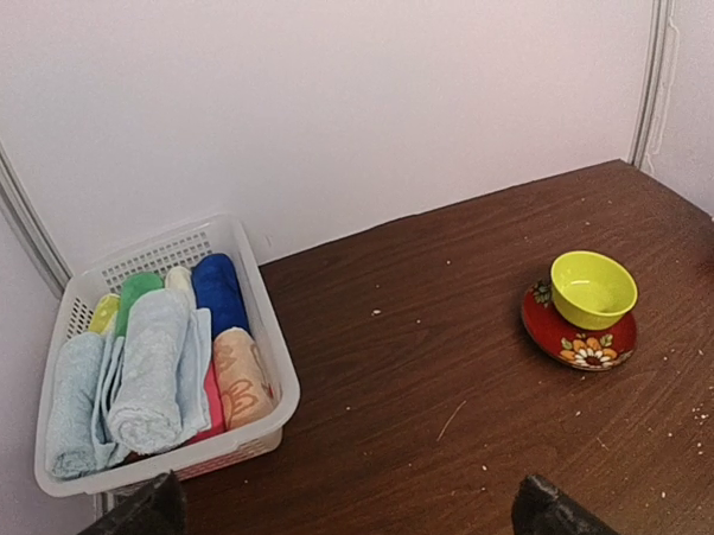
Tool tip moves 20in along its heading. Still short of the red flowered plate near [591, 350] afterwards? no
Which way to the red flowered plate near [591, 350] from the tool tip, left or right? Right.
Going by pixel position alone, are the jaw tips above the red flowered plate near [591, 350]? No.
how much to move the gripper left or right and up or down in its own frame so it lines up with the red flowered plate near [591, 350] 11.1in right and 5.4in down.
